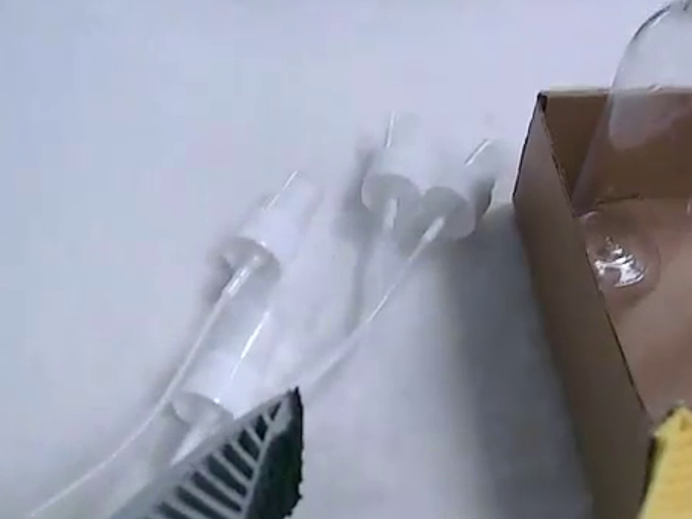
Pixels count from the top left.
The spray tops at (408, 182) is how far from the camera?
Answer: 26.2 centimeters.
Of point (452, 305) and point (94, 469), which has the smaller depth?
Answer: Point (94, 469).
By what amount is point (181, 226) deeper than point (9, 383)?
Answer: 4.6 centimeters.
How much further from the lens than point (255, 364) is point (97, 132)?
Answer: 9.8 centimeters.
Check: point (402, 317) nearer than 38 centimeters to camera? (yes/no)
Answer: Yes.
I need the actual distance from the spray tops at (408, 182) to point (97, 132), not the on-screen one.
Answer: 14.7 centimeters.
